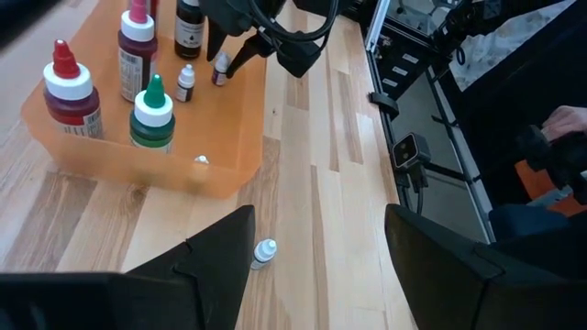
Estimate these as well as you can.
How far do I need to slide sideways to line up with the white cap @ column 186, row 79 in cm? Leave out the unit. Use signs: + is right. Answer: -13.6
How far do I need to slide sideways to line up with the orange tray @ column 218, row 127 in cm? Leave out the unit. Use signs: + is right. Answer: -10.6
How far do I need to slide sideways to line up with the bottle @ column 71, row 97 in cm? Leave out the unit. Count right as positive. Answer: -17.3
Using the camera on my hand, how far up or down is the bottle @ column 71, row 97 from where I point in cm? Leave out the unit. Positive means up. Answer: 3.1
